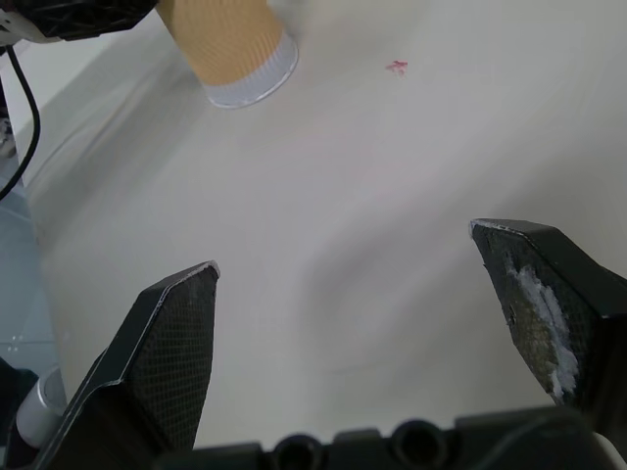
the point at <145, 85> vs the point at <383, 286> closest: point at <383, 286>
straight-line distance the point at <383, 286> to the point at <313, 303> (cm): 2.9
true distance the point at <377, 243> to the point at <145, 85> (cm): 24.0
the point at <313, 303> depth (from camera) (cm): 15.8
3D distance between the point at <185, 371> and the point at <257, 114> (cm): 18.4
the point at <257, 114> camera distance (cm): 23.0
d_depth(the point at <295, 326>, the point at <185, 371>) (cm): 7.9
